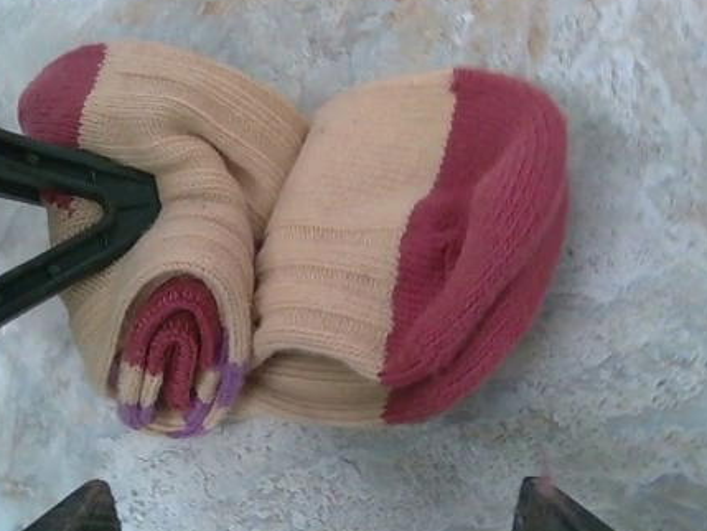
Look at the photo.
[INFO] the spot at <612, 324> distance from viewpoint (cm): 13.1
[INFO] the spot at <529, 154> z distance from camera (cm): 12.6
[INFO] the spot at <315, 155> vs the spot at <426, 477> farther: spot at <315, 155>
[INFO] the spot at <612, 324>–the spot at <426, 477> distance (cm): 5.0
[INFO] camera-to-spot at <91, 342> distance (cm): 15.3
